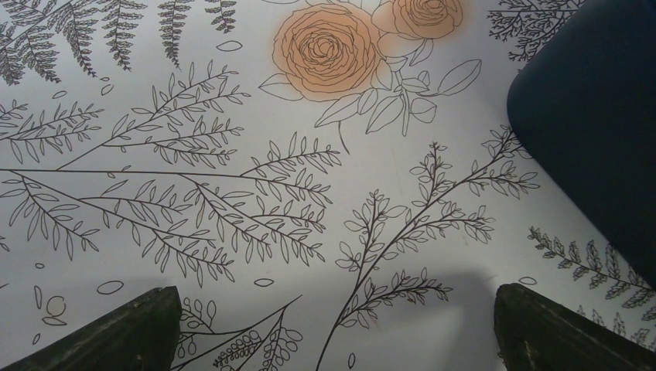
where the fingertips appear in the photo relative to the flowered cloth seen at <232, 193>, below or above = below
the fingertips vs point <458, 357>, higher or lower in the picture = higher
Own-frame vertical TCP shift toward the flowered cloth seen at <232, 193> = up
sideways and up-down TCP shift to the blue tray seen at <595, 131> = 6.6 cm right / 4.8 cm up
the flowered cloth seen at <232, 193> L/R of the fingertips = left
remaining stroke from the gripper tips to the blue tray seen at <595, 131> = 1.2 cm
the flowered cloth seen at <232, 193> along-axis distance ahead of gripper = 2.5 cm
